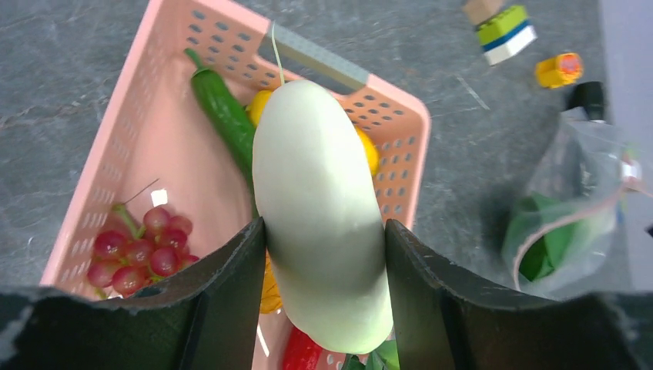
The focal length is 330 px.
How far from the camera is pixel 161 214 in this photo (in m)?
0.229

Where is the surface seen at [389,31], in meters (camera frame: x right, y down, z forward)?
(0.064, -0.171, 0.367)

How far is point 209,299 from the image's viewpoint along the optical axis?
7.4 centimetres

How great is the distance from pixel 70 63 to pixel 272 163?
20.4cm

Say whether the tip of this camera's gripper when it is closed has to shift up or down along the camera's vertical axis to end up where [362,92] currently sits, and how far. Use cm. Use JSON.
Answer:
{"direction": "up", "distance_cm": 9.0}

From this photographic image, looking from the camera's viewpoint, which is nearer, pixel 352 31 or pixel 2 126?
pixel 2 126

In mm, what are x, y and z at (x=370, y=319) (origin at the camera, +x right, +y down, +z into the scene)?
(16, 56, 140)

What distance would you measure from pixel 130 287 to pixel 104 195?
0.197ft

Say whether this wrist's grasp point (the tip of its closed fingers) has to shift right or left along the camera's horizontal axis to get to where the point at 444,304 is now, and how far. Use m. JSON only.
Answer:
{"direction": "right", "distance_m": 0.026}

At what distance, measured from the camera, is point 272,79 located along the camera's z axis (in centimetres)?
25.8

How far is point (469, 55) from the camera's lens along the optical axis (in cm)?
42.6

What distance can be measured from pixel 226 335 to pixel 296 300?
5.9 cm

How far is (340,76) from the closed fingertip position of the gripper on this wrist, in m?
0.132

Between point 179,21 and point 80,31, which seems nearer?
point 179,21

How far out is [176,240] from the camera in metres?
0.227

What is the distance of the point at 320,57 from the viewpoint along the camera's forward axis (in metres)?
0.229

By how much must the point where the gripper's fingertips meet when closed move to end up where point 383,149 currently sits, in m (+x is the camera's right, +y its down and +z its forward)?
(0.049, -0.051, 0.155)

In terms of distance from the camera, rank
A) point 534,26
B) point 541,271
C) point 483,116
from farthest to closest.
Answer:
point 534,26 → point 483,116 → point 541,271

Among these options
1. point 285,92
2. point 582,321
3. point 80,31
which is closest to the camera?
point 582,321

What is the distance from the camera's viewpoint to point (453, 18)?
1.369ft

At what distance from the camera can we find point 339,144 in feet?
0.412

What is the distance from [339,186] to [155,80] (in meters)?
0.184

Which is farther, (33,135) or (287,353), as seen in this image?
(287,353)

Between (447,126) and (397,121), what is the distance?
144mm

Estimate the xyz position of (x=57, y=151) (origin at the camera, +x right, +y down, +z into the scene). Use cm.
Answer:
(-18.7, -2.4, 22.5)

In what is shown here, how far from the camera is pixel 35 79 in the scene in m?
0.222

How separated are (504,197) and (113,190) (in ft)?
1.426
